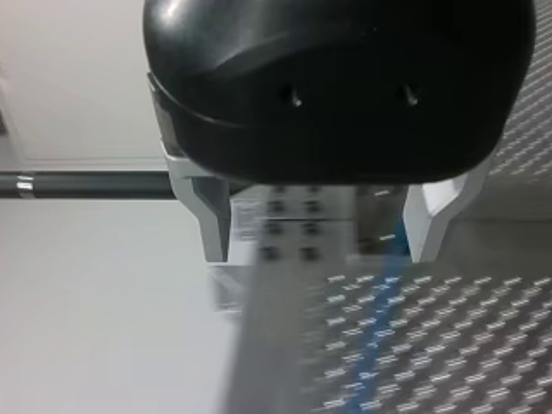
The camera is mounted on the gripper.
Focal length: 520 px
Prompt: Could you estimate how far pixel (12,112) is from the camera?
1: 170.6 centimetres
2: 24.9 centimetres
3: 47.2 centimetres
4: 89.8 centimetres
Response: 1: 170.6 centimetres

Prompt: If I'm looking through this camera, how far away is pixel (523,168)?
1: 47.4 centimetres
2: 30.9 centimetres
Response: 1: 47.4 centimetres

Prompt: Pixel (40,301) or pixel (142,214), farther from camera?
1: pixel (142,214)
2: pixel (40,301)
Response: 1: pixel (142,214)

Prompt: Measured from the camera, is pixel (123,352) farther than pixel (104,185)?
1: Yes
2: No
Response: 1: Yes

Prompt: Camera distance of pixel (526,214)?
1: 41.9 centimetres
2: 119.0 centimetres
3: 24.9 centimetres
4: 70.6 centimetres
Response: 1: 41.9 centimetres

